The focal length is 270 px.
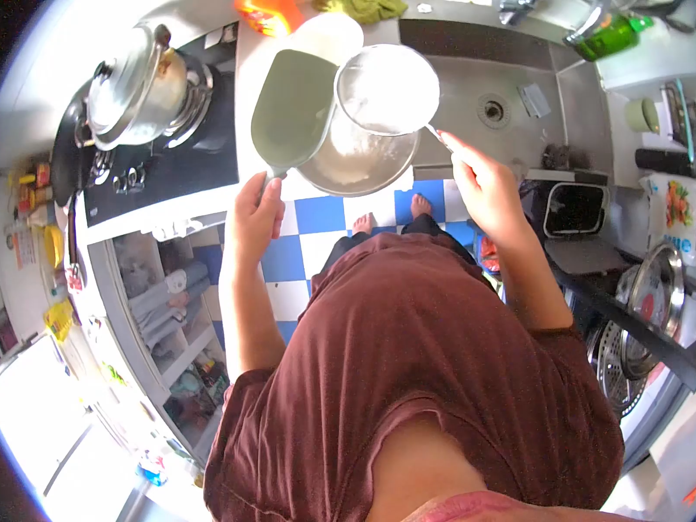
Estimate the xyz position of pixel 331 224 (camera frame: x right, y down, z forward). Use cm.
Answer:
(-7.9, -17.4, 128.1)

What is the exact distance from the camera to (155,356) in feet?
3.11

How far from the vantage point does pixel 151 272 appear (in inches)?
41.62

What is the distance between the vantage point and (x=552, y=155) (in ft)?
1.94

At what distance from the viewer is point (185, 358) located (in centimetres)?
125.5

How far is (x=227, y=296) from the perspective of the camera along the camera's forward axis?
1.045ft

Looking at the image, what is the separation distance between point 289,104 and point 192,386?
5.058ft

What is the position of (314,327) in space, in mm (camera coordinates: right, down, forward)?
(-32, 62, 245)

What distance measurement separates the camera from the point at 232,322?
1.074 feet

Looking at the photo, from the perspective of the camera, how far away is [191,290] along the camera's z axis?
1341 mm

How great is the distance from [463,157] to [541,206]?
46.7cm

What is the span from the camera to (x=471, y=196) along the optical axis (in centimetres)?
27.5

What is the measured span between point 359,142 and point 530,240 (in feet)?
1.06

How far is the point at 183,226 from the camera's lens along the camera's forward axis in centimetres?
62.7

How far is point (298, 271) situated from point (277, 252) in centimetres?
16.7

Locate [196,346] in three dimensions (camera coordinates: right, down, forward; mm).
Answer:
(-933, 515, 1384)

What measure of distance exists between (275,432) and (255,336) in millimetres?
174

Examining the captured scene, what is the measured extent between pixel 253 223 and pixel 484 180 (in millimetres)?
267
